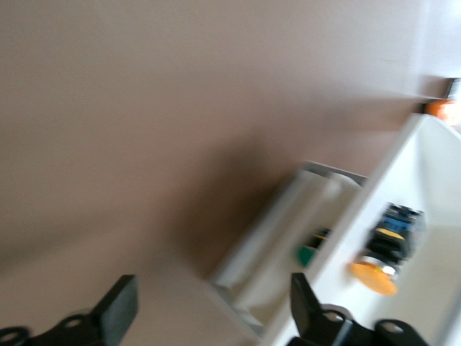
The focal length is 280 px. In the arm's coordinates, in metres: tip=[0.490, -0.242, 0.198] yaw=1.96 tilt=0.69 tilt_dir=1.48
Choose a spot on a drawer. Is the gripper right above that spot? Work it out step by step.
Drawer: pixel (432, 179)
Going straight down, the gripper lands at: (116, 176)
Error right in the image ~ 0.307 m
Error up in the image ~ -0.015 m
Image right, in the arm's axes = (cos(yaw), sin(yaw)) = (cos(1.96), sin(1.96)) = (-0.379, 0.925)
Image up, in the arm's axes = (-sin(yaw), cos(yaw)) = (-0.925, -0.379)
Move = error right * image right + error up * image up = 0.307 * (-0.379, 0.925) + (-0.015) * (-0.925, -0.379) = (-0.102, 0.290) m
Target = tip + move = (0.490, -0.242) + (-0.102, 0.290) = (0.388, 0.048) m
Length of the move = sqrt((-0.102)**2 + 0.290**2) = 0.307 m
Lined up (within 0.02 m)? 0.307 >= 0.02, so no
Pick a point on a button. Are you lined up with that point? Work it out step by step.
Button: pixel (381, 252)
Going straight down, the gripper lands at: (116, 176)
Error right in the image ~ 0.188 m
Error up in the image ~ -0.060 m
Image right, in the arm's axes = (cos(yaw), sin(yaw)) = (cos(1.96), sin(1.96)) = (-0.379, 0.925)
Image up, in the arm's axes = (-sin(yaw), cos(yaw)) = (-0.925, -0.379)
Move = error right * image right + error up * image up = 0.188 * (-0.379, 0.925) + (-0.060) * (-0.925, -0.379) = (-0.016, 0.197) m
Target = tip + move = (0.490, -0.242) + (-0.016, 0.197) = (0.474, -0.045) m
Length of the move = sqrt((-0.016)**2 + 0.197**2) = 0.198 m
Lined up (within 0.02 m)? 0.198 >= 0.02, so no
